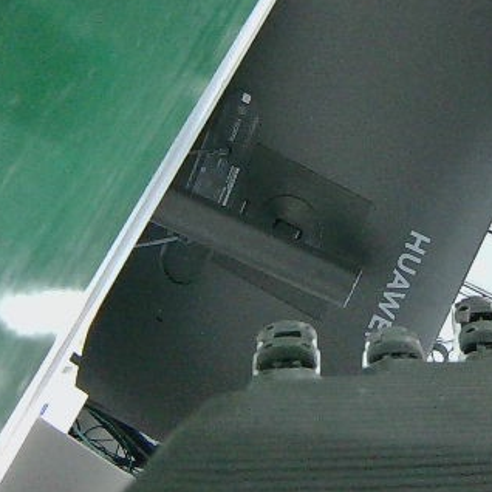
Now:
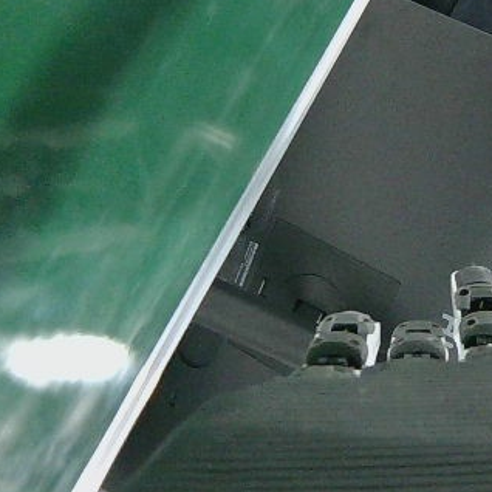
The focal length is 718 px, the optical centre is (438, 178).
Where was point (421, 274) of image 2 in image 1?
[392, 195]
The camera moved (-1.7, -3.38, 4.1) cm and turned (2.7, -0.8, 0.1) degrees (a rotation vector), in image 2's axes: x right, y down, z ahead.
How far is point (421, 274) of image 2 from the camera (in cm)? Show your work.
In image 1: (392, 195)
Lens distortion: small
With the camera's turn undone = (392, 195) rotated by (-2.7, 0.8, -0.1) degrees = (402, 229)
Parallax in y = 229 - 274 = -45 px
Pixels from centre = 229 - 178 = 51 px
Depth = (focal length * move down - pixels from centre * move ahead) / parallax = (718 * (-3.38) - 51 * 4.1) / (-45) = (-2426.84 - 209.1) / (-45) = -2635.94 / (-45) = 58.6 cm
